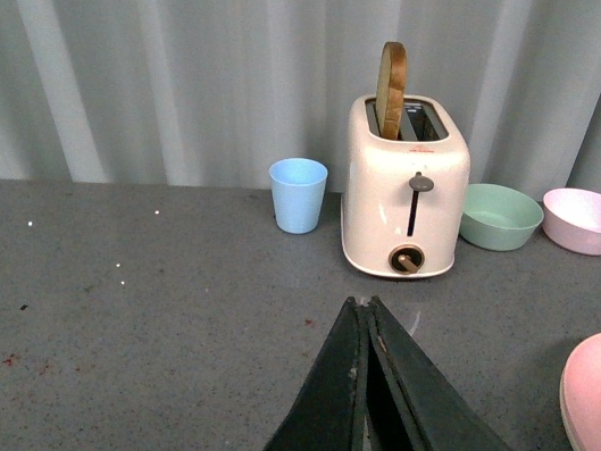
point-to-point distance the surface at (x=348, y=1)–the surface at (x=272, y=337):
44.1 centimeters
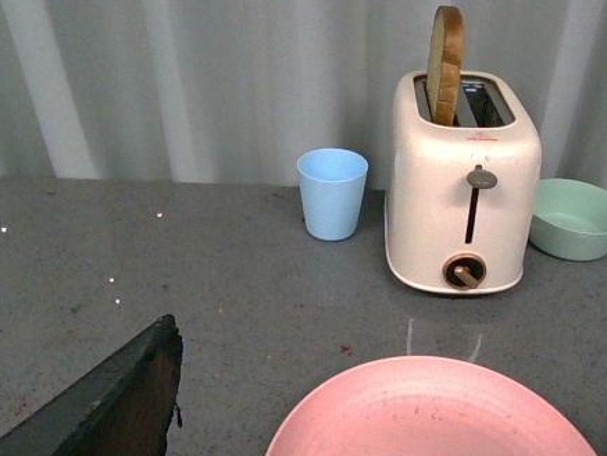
point-to-point distance the surface at (x=85, y=321)–the surface at (x=170, y=189):
25.4 centimeters
